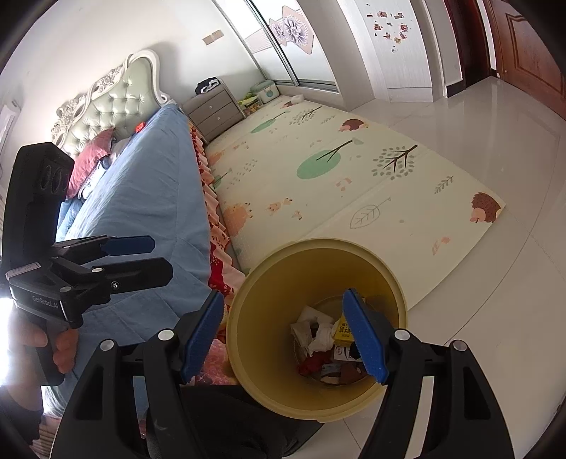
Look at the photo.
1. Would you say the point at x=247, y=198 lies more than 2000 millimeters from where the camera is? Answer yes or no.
no
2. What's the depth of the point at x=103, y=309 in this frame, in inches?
6.8 inches
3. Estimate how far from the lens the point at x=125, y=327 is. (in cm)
18.2 centimeters
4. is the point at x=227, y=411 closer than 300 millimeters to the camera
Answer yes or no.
yes
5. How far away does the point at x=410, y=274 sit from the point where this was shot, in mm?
494 millimeters
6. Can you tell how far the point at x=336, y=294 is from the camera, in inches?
20.4 inches
